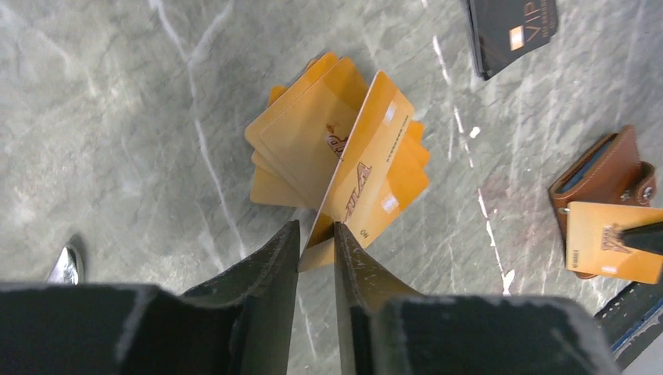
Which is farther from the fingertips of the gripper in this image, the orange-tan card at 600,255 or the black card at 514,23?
The orange-tan card.
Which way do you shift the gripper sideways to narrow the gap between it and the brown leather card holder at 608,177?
Right.
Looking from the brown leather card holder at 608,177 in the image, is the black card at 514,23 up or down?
Up.
